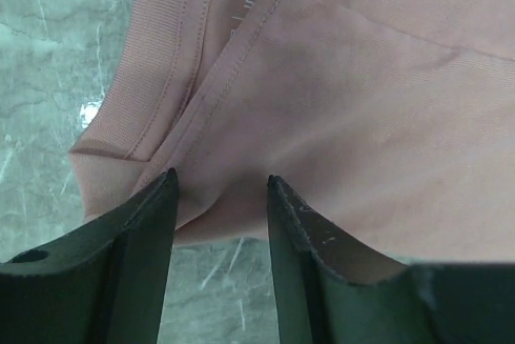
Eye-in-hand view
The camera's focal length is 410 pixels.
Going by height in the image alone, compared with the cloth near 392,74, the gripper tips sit lower.
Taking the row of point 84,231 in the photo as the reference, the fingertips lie above it.
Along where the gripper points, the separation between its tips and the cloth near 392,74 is 3.1 cm.
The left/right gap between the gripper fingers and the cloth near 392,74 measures 6.2 cm right.
